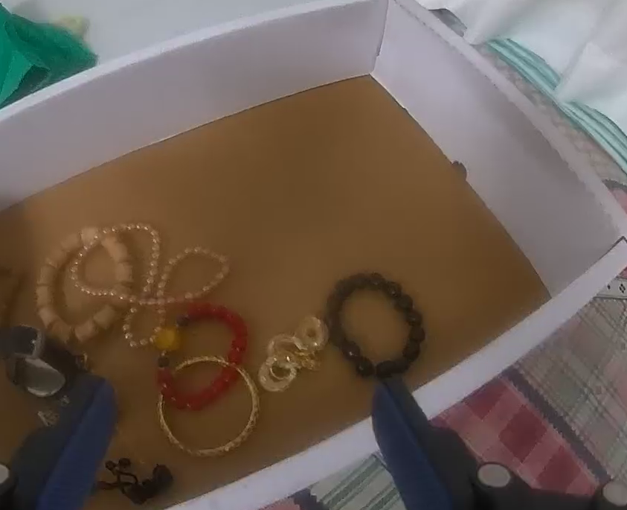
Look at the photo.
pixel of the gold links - <293, 351>
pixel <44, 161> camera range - 0.324 m
